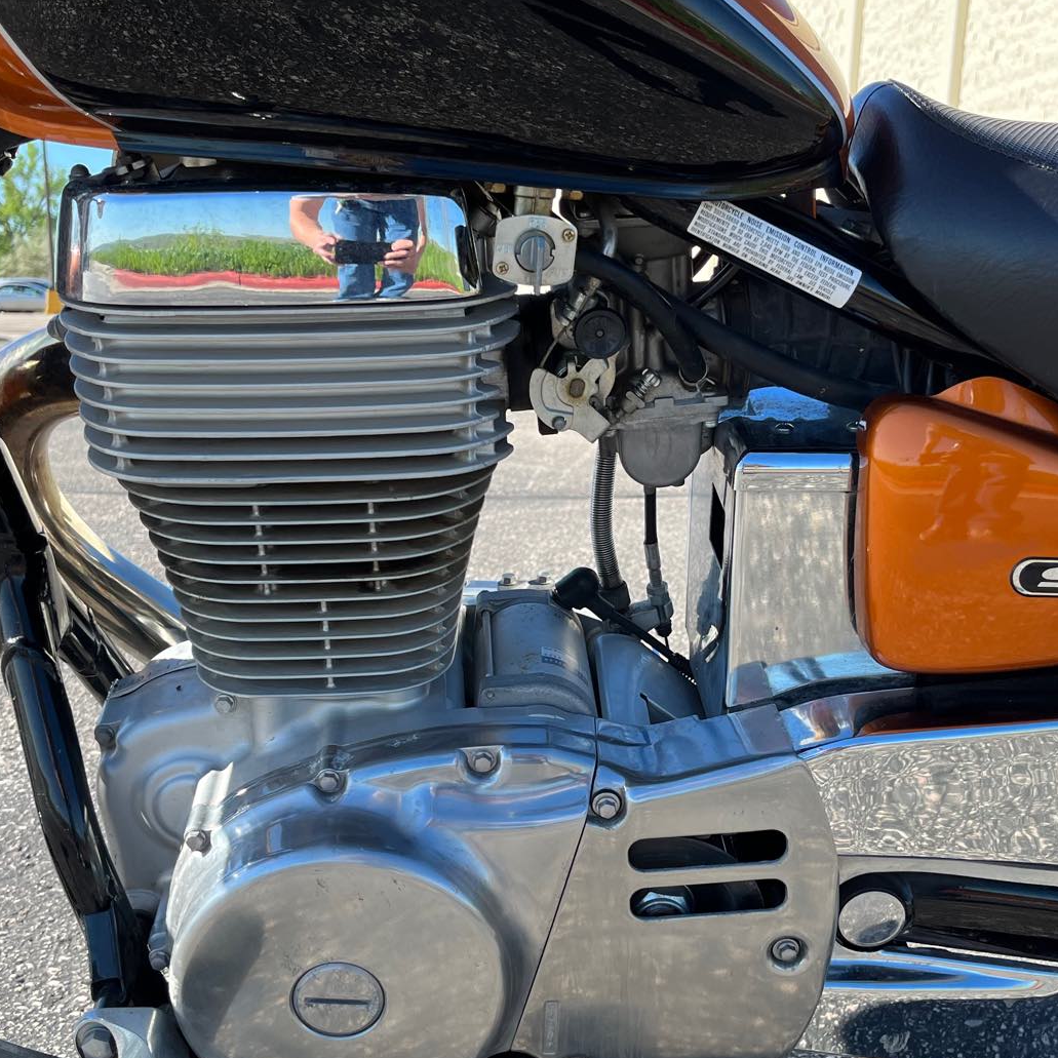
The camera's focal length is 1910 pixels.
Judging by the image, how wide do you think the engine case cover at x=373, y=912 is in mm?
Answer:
250 mm.
